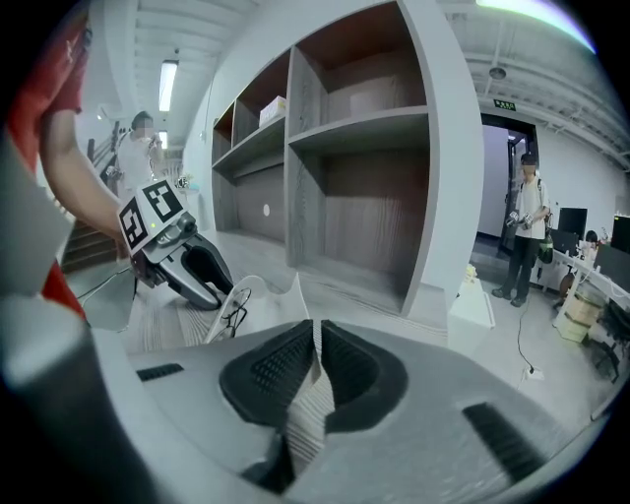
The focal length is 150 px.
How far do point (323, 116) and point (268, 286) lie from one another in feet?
1.407

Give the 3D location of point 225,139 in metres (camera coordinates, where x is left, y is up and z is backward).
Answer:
(0.478, 0.579, -0.607)

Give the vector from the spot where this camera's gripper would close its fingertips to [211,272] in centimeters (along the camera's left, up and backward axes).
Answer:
(17.3, 1.3, -11.5)

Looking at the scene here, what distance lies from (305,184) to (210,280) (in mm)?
278

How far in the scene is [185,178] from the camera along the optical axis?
3.884ft

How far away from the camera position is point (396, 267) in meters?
0.300

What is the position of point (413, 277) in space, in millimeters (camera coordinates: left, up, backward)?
(-128, -37, -174)

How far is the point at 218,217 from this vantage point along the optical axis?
71.3cm

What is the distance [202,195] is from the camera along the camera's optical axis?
1.414m

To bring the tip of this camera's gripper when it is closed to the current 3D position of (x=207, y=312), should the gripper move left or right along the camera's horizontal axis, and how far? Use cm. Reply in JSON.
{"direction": "left", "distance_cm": 15.5}

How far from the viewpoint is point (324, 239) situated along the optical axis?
16.69 inches

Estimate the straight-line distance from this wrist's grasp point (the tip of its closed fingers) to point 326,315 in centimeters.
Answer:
10.3

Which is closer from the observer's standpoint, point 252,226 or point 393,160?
point 393,160

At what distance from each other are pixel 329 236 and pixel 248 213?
0.497 m

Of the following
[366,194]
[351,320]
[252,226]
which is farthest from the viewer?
[252,226]

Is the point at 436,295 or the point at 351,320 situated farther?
the point at 436,295

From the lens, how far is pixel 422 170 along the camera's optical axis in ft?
0.745

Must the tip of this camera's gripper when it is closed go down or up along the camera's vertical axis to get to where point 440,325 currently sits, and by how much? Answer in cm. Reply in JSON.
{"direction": "down", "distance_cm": 5.7}

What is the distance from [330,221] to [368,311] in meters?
0.259

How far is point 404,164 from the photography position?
0.812 feet

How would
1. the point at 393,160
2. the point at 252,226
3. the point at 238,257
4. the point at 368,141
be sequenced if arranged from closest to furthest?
the point at 368,141 → the point at 393,160 → the point at 238,257 → the point at 252,226

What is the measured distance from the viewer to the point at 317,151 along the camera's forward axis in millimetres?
305

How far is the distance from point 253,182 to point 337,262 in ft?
1.734

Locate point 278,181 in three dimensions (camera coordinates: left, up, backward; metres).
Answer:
(0.139, 0.244, -0.503)

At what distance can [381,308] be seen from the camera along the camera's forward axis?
20.9 cm

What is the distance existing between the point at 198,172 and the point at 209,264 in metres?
2.032

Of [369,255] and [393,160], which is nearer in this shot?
[393,160]
